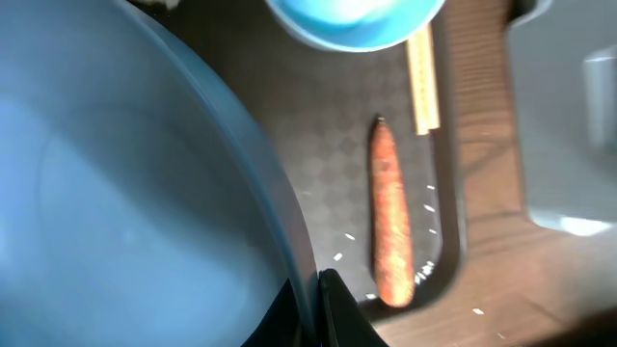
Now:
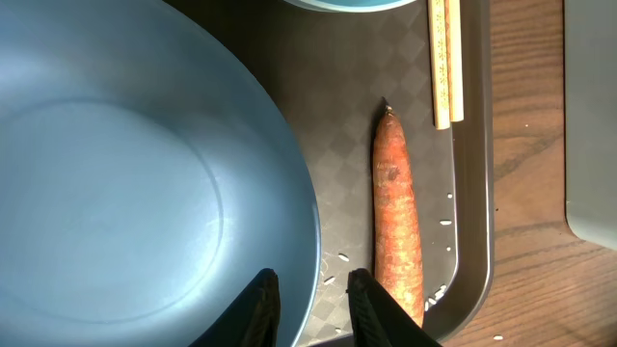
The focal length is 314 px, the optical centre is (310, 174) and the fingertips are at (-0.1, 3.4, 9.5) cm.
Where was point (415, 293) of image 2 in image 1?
[406, 259]
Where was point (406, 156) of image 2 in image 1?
[395, 153]
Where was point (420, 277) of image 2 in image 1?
[410, 247]
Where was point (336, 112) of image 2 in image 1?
[342, 122]
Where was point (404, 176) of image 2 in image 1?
[394, 168]
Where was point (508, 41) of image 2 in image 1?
[467, 72]
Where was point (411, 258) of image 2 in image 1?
[401, 231]
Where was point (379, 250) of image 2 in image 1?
[377, 227]
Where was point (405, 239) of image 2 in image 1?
[396, 216]
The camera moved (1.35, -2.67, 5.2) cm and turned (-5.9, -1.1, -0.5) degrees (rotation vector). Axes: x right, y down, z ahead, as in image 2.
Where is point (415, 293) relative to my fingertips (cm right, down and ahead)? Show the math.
In image 1: (406, 259)
Lens distortion: small
Corrected for the turn = (406, 259) rotated by (5.9, 1.1, 0.5) degrees = (410, 226)
Parallax in y = 226 − 293 = -67 px
Pixels from centre = 226 − 174 = 52 px
Depth = (focal length × move down − pixels from centre × move ahead) / parallax = (314 × (-2.67) − 52 × 5.2) / (-67) = (-838.38 − 270.4) / (-67) = -1108.78 / (-67) = 16.5 cm
Right of the camera = (x − centre x) × depth / focal length = (415 − 310) × 16.5 / 314 = 5.5 cm
Down from the camera = (y − centre y) × depth / focal length = (293 − 174) × 16.5 / 314 = 6.3 cm
From the fingertips = (right, down, depth) − fingertips = (5.5, 6.3, 16.5) − (-0.1, 3.4, 9.5) = (5.6, 2.9, 7.0) cm
Is that point where the fingertips would close? no
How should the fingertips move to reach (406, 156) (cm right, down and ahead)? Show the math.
In image 1: (395, 153)
Lens distortion: small
Corrected for the turn = (395, 153) rotated by (5.9, 1.1, 0.5) degrees = (403, 121)
Parallax in y = 121 − 156 = -35 px
Pixels from centre = 121 − 174 = -53 px
Depth = (focal length × move down − pixels from centre × move ahead) / parallax = (314 × (-2.67) − (-53) × 5.2) / (-35) = (-838.38 − (-275.6)) / (-35) = -562.78 / (-35) = 16.1 cm
Right of the camera = (x − centre x) × depth / focal length = (406 − 310) × 16.1 / 314 = 4.9 cm
Down from the camera = (y − centre y) × depth / focal length = (156 − 174) × 16.1 / 314 = -0.9 cm
From the fingertips = (right, down, depth) − fingertips = (4.9, -0.9, 16.1) − (-0.1, 3.4, 9.5) = (5.0, -4.3, 6.6) cm
Is that point where the fingertips would close? no
